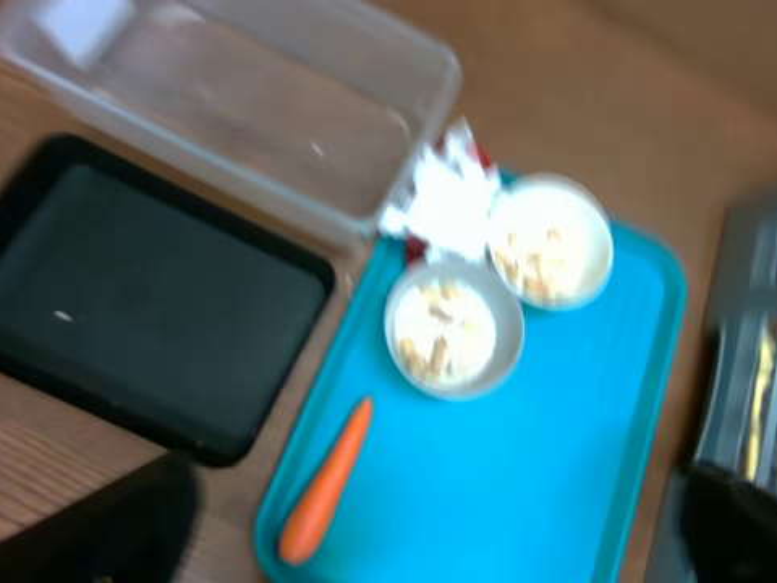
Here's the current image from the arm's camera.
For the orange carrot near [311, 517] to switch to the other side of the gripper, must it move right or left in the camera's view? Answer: right
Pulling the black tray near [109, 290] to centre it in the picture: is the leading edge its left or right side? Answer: right
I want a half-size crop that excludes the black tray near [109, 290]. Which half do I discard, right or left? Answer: left
